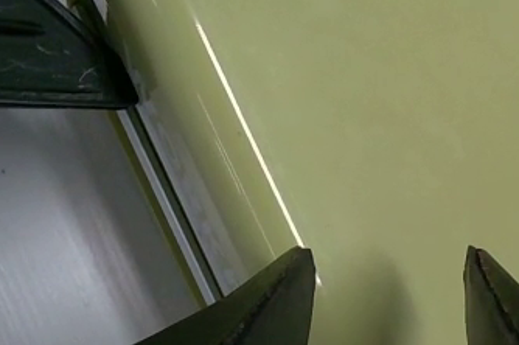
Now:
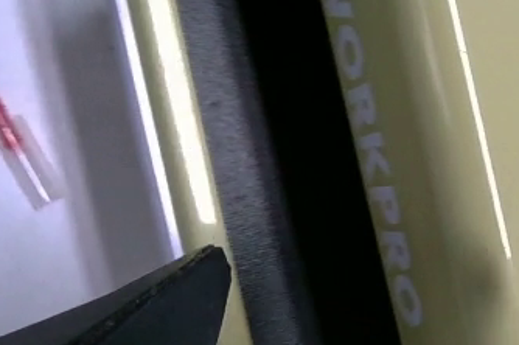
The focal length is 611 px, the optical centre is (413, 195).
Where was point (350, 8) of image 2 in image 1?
[154, 106]
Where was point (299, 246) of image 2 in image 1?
hidden
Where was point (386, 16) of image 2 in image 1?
[172, 111]
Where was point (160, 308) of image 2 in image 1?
on the gripper
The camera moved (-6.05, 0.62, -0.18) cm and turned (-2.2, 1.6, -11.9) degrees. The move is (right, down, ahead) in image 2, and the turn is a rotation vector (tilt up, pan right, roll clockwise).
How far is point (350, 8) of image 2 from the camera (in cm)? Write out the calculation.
Match in image 1: (154, 106)
Lens distortion: small
Without the rotation = (154, 106) rotated by (2.2, -1.6, 11.9) degrees = (159, 26)
Disparity in x = 159 - 350 = -191 px
Pixels from centre = 159 - 413 = -254 px
Depth = (focal length * move right - pixels from centre * move ahead) / disparity = (611 * (-6.05) - (-254) * (-0.18)) / (-191) = (-3696.55 - 45.72) / (-191) = -3742.27 / (-191) = 19.6 cm
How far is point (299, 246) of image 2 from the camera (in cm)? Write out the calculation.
Match in image 1: hidden, so can't triangulate
Depth by eye: about 26.7 cm
